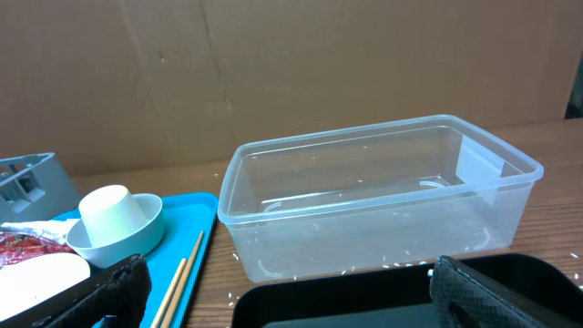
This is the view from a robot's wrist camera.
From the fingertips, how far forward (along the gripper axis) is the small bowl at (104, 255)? 20.0 centimeters
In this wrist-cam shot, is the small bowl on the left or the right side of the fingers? left
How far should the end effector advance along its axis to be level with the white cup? 22.7 centimeters
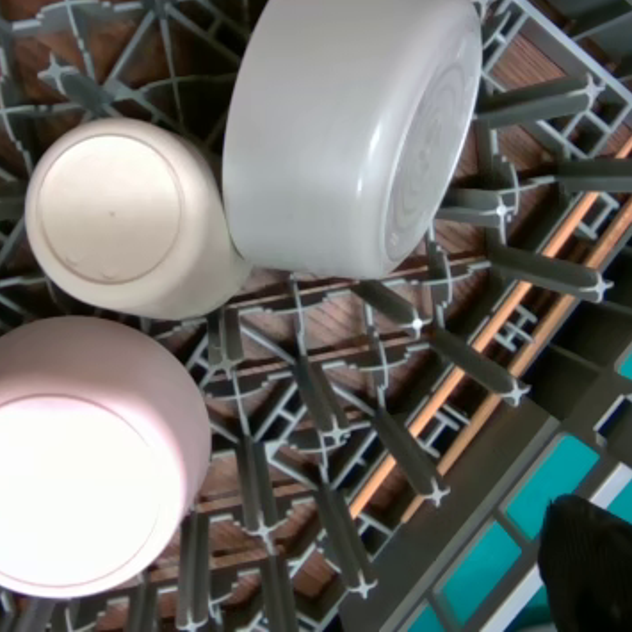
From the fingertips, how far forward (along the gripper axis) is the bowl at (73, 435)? 10.0 centimeters
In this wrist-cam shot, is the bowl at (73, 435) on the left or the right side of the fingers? left
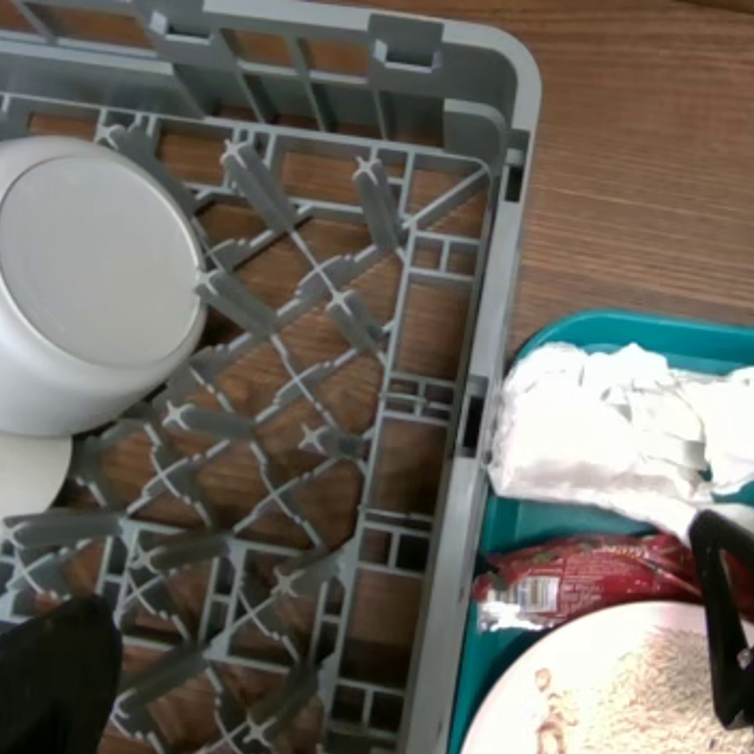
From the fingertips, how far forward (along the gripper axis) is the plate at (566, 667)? 15.8 centimeters
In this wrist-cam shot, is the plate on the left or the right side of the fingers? right
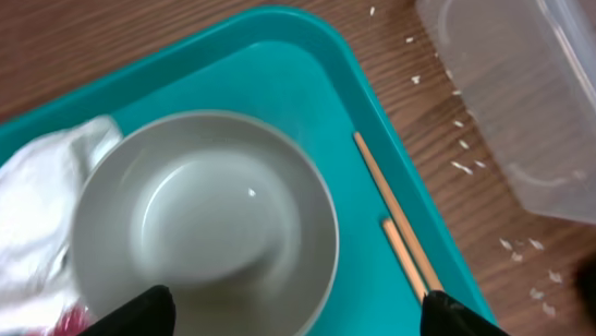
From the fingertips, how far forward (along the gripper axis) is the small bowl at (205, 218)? 9.9 centimeters
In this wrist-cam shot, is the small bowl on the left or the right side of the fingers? left
